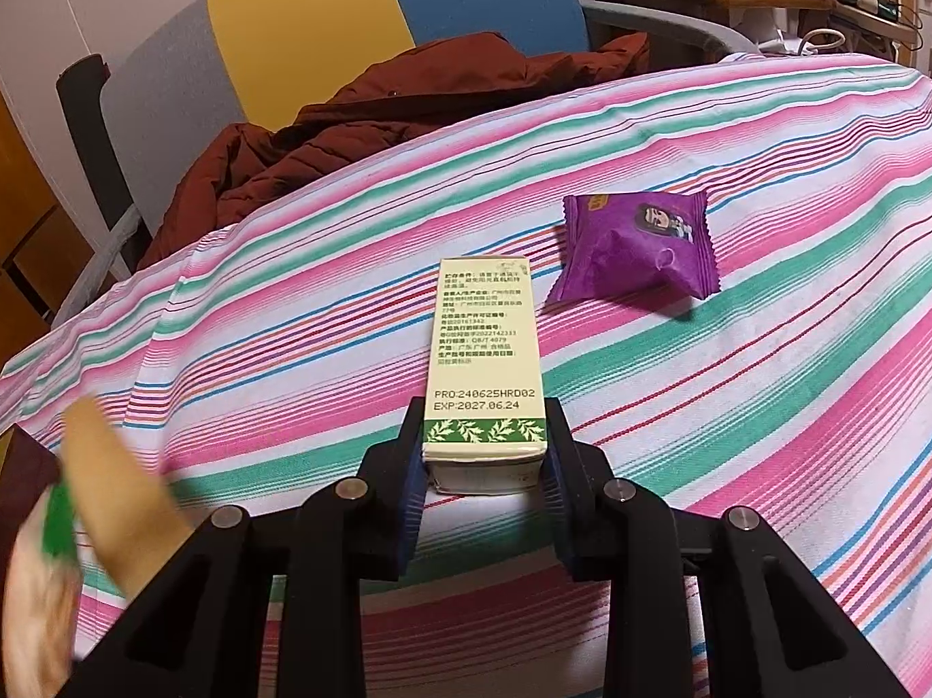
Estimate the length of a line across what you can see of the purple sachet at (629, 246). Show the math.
Actual size ≈ 4.4 cm
Edges: (629, 192), (631, 306)
Size in the image = √((631 − 629)² + (306 − 192)²) = 114 px
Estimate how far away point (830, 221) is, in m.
0.150
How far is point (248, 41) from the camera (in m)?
0.632
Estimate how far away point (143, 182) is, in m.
0.710
